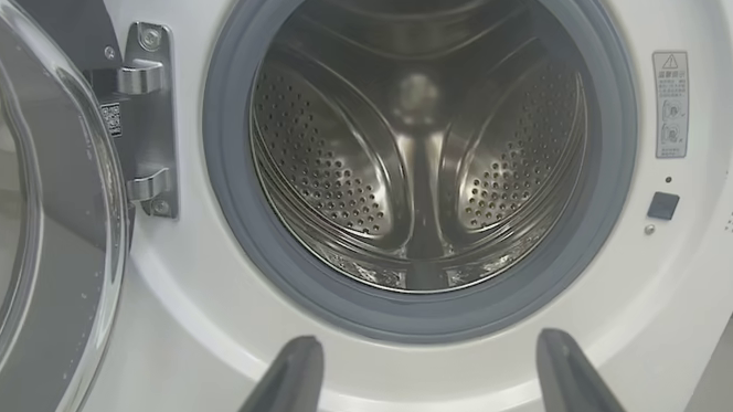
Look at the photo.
Range to the surface at <498, 386>? -> approximately 508 mm
Where along the depth axis is the surface at <364, 369>, counting from the camera? -> approximately 513 mm
Depth comparison between the surface at <27, 168> and the surface at <130, 70>: which is farther? -> the surface at <130, 70>
Depth estimate for the surface at <168, 347>, please. -> approximately 494 mm
What's the depth to the surface at <167, 2>? -> approximately 422 mm
